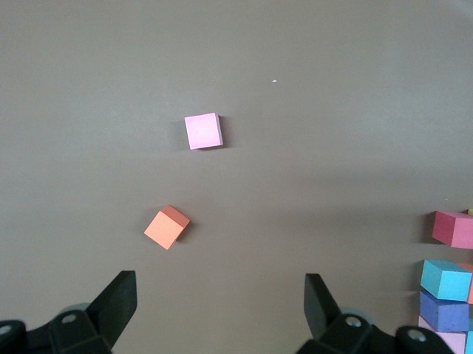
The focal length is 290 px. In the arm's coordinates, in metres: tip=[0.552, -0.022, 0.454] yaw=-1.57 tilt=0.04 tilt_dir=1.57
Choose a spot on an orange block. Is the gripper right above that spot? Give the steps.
Orange block: at (166, 226)
Going straight down, the gripper lands at: (243, 190)
Error right in the image ≈ -0.155 m
Error up in the image ≈ -0.065 m
Image right, in the arm's axes = (cos(yaw), sin(yaw)) = (cos(-1.57), sin(-1.57)) = (0.001, -1.000)
Image up, in the arm's axes = (-sin(yaw), cos(yaw)) = (1.000, 0.001)
Move = error right · image right + error up · image up = -0.155 · (0.001, -1.000) + (-0.065) · (1.000, 0.001) = (-0.065, 0.155) m
New position = tip + move = (0.552, -0.022) + (-0.065, 0.155) = (0.487, 0.133) m
Length of the move = √((-0.065)² + 0.155²) = 0.168 m
Lined up (within 0.02 m)? 0.168 ≥ 0.02, so no
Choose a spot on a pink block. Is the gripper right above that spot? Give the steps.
Pink block: at (204, 134)
Going straight down, the gripper lands at: (243, 190)
Error right in the image ≈ -0.071 m
Error up in the image ≈ 0.117 m
Image right, in the arm's axes = (cos(yaw), sin(yaw)) = (cos(-1.57), sin(-1.57)) = (0.001, -1.000)
Image up, in the arm's axes = (-sin(yaw), cos(yaw)) = (1.000, 0.001)
Move = error right · image right + error up · image up = -0.071 · (0.001, -1.000) + 0.117 · (1.000, 0.001) = (0.117, 0.071) m
New position = tip + move = (0.552, -0.022) + (0.117, 0.071) = (0.669, 0.049) m
Length of the move = √(0.117² + 0.071²) = 0.137 m
Lined up (within 0.02 m)? 0.137 ≥ 0.02, so no
